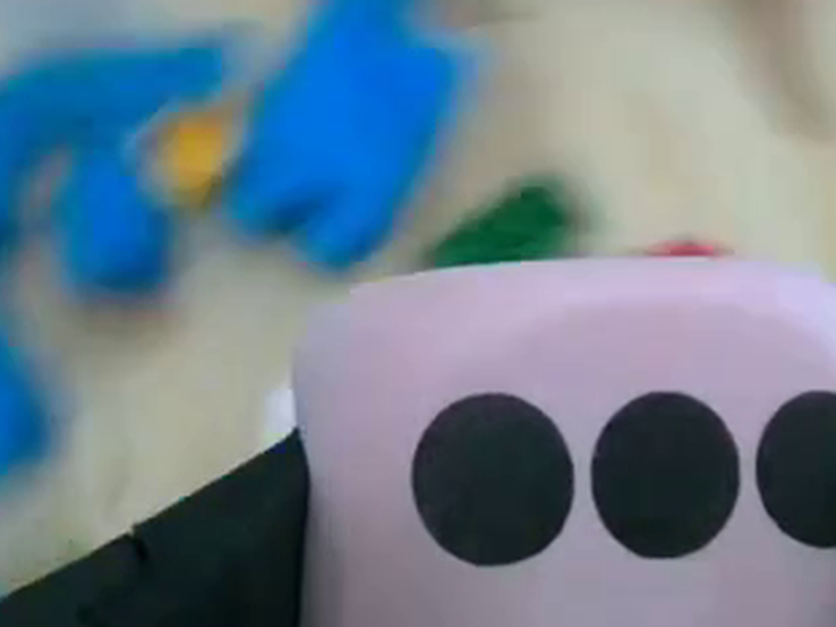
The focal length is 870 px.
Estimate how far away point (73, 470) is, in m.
0.324
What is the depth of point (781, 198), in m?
0.382
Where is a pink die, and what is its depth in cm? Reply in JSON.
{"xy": [602, 430], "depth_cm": 9.0}
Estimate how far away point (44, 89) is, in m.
0.346
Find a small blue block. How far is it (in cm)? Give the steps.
Location: (113, 220)
Edge pixels: (114, 148), (114, 294)
Span in pixels = 294 − 148 = 146 px
True span ≈ 5.7 cm
Distance = focal length × true span ÷ span in pixels = 870 × 5.7 ÷ 146 = 34.0 cm
